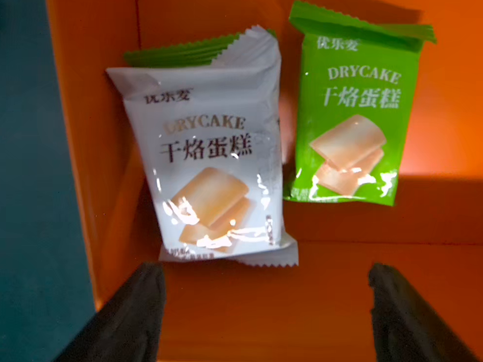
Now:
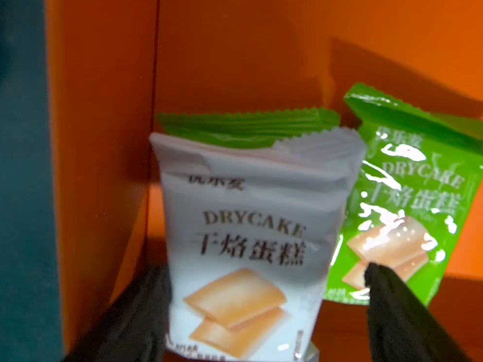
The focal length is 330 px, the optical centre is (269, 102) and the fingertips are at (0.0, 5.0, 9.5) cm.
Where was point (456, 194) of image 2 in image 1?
[396, 89]
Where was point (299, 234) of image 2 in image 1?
[241, 126]
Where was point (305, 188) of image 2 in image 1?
[239, 87]
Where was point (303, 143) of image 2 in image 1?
[234, 51]
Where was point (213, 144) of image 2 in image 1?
[163, 67]
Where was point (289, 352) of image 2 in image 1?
[264, 237]
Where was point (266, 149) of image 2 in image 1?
[209, 63]
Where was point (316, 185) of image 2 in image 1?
[246, 82]
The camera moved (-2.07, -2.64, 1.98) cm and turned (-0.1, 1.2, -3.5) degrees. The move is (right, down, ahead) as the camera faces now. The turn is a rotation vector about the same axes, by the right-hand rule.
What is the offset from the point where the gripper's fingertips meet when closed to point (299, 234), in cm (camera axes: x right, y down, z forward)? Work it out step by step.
Same point in image 1: (241, 126)
Lens distortion: small
With the camera's turn undone = (241, 126) rotated by (0.1, -1.2, 3.5) degrees = (233, 124)
Shift in y = 124 − 234 = -110 px
Pixels from centre = 124 − 102 = 22 px
Depth = (focal length × move down − pixels from centre × move ahead) / shift = (330 × (-2.64) − 22 × 1.98) / (-110) = (-871.2 − 43.56) / (-110) = -914.76 / (-110) = 8.3 cm
Right of the camera ≈ 0.8 cm
Down from the camera ≈ 3.1 cm
From the fingertips = (right, down, depth) − fingertips = (0.8, 3.1, 8.3) − (0.0, 5.0, 9.5) = (0.8, -1.9, -1.2) cm
Would closing now pinch that exact spot? no
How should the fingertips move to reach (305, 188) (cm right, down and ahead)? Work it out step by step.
Same point in image 1: (239, 87)
Lens distortion: small
With the camera's turn undone = (239, 87) rotated by (0.1, -1.2, 3.5) degrees = (233, 84)
Shift in y = 84 − 188 = -104 px
Pixels from centre = 84 − 102 = -18 px
Depth = (focal length × move down − pixels from centre × move ahead) / shift = (330 × (-2.64) − (-18) × 1.98) / (-104) = (-871.2 − (-35.64)) / (-104) = -835.56 / (-104) = 8.0 cm
Right of the camera = (x − centre x) × depth / focal length = (305 − 269) × 8.0 / 330 = 0.9 cm
Down from the camera = (y − centre y) × depth / focal length = (188 − 102) × 8.0 / 330 = 2.1 cm
From the fingertips = (right, down, depth) − fingertips = (0.9, 2.1, 8.0) − (0.0, 5.0, 9.5) = (0.9, -2.9, -1.5) cm
Would closing now pinch that exact spot? no
